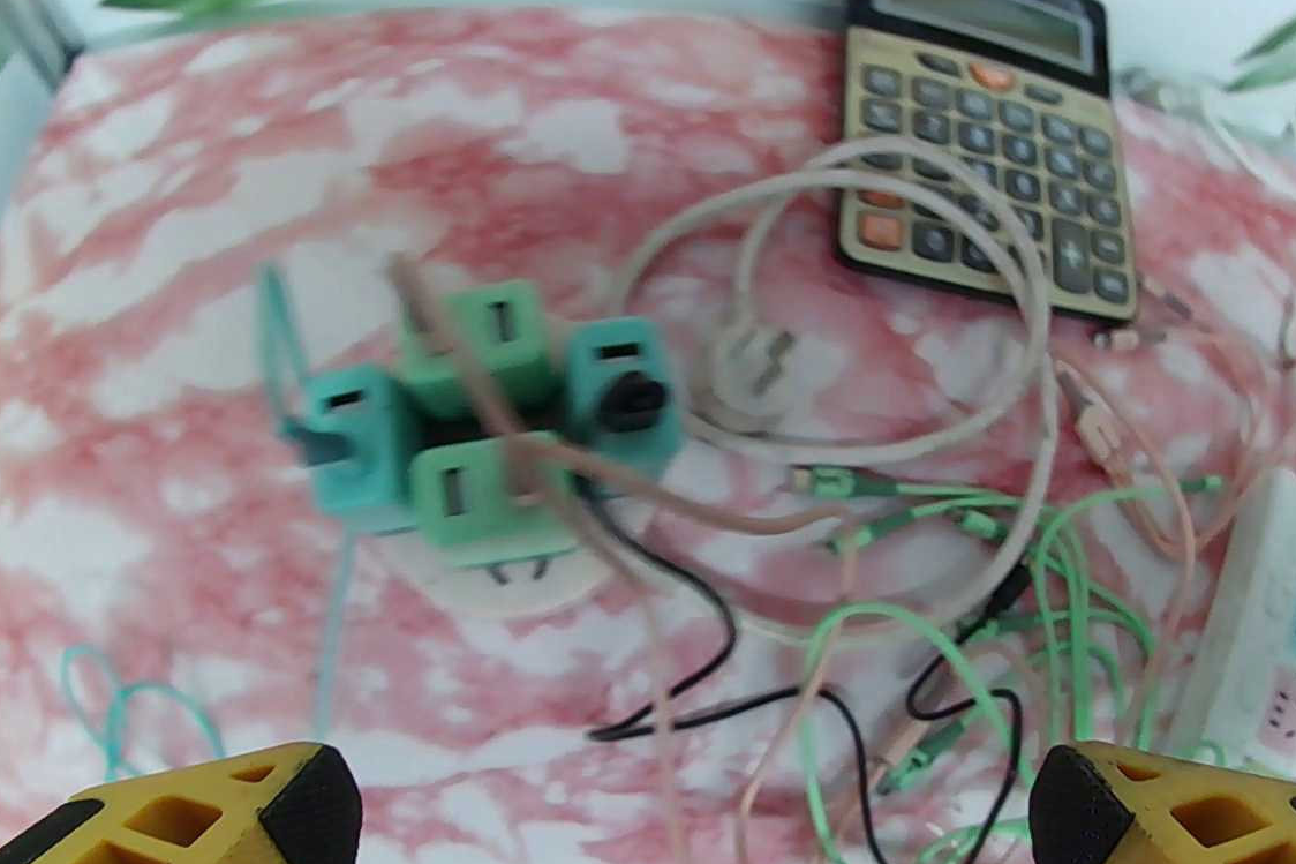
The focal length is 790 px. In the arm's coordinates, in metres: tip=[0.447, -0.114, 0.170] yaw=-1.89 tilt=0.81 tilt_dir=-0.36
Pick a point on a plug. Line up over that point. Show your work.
Plug: pixel (750, 378)
Where the gripper would land: (626, 715)
Gap right in the image ≈ 0.041 m
Gap up in the image ≈ 0.112 m
Image right, in the arm's axes = (cos(yaw), sin(yaw)) = (cos(-1.89), sin(-1.89)) = (-0.314, -0.949)
Image up, in the arm's axes = (-sin(yaw), cos(yaw)) = (0.949, -0.314)
Move = gap right * image right + gap up * image up = 0.041 * (-0.314, -0.949) + 0.112 * (0.949, -0.314) = (0.093, -0.074) m
Goal = tip + move = (0.447, -0.114) + (0.093, -0.074) = (0.540, -0.188) m
Distance to move = sqrt(0.093^2 + (-0.074)^2) = 0.119 m
Lined up before the move (within 0.02 m)? 0.119 >= 0.02, so no
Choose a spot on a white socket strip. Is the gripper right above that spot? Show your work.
White socket strip: pixel (1257, 686)
Where the gripper would land: (626, 715)
Gap right in the image ≈ 0.252 m
Gap up in the image ≈ -0.017 m, ignoring height (the point only appears above the landing spot because of the viewpoint)
Image right, in the arm's axes = (cos(yaw), sin(yaw)) = (cos(-1.89), sin(-1.89)) = (-0.314, -0.949)
Image up, in the arm's axes = (-sin(yaw), cos(yaw)) = (0.949, -0.314)
Move = gap right * image right + gap up * image up = 0.252 * (-0.314, -0.949) + (-0.017) * (0.949, -0.314) = (-0.095, -0.234) m
Goal = tip + move = (0.447, -0.114) + (-0.095, -0.234) = (0.352, -0.348) m
Distance to move = sqrt((-0.095)^2 + (-0.234)^2) = 0.253 m
Lined up (within 0.02 m)? 0.253 >= 0.02, so no
